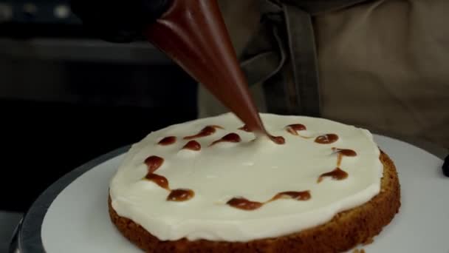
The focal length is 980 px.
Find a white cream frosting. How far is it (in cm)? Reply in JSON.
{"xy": [245, 180], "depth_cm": 69.9}
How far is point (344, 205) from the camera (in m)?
0.672
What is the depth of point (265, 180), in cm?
69.6
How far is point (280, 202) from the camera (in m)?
0.665
